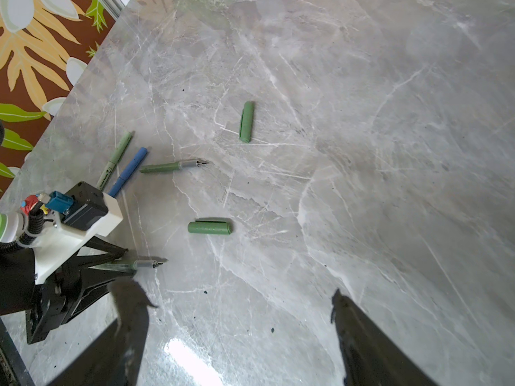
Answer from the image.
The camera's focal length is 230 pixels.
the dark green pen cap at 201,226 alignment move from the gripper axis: Left 0.04 m and down 0.09 m.
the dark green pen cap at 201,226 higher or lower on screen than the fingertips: Higher.
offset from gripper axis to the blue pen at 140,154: Left 0.16 m and down 0.05 m.
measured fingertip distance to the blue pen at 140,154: 0.34 m.
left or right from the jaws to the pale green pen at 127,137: Left.
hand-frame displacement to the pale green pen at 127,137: Left 0.19 m, down 0.04 m and forward 0.34 m.
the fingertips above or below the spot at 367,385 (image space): Above.
